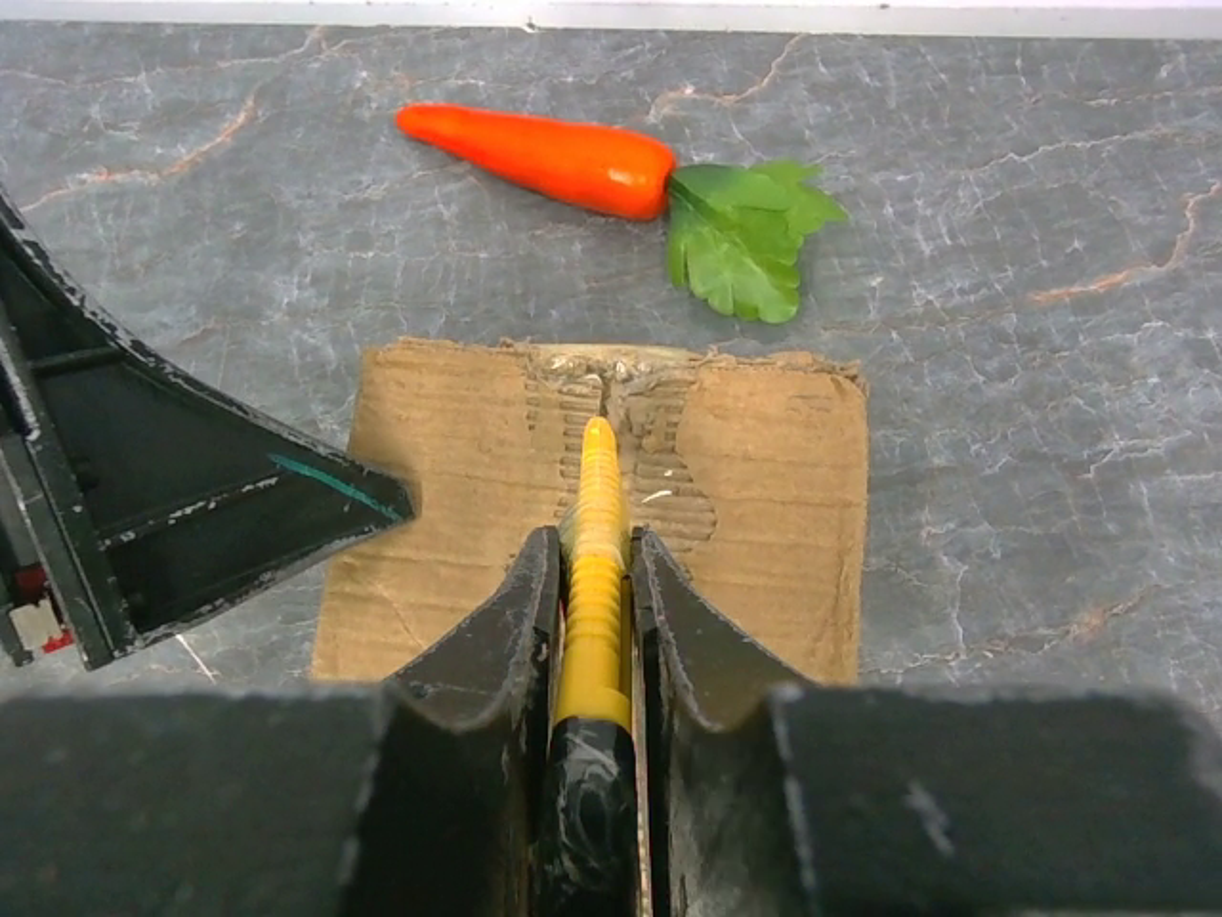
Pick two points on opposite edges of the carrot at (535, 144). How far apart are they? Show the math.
True size ≈ 3.8 cm
Edge pixels: (526, 186), (542, 117)
Apparent size = √((542 − 526)² + (186 − 117)²) = 71 px
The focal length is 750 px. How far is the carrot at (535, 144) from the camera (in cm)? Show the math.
Distance from the camera = focal length × true size / apparent size = 750 × 3.8 / 71 = 40.1 cm
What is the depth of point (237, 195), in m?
0.455
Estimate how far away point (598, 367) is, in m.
0.203
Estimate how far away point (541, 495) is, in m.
0.210
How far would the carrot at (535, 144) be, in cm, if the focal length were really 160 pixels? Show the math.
Distance from the camera = focal length × true size / apparent size = 160 × 3.8 / 71 = 8.6 cm
